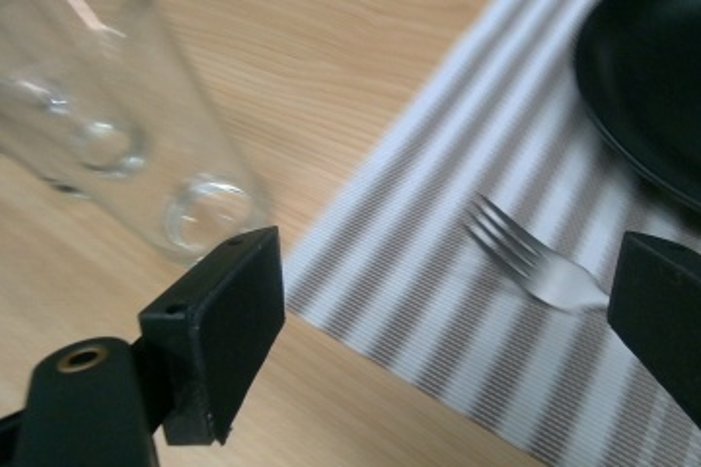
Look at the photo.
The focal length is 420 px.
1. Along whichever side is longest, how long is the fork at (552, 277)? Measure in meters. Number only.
0.068
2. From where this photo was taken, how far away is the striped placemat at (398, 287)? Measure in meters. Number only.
0.190
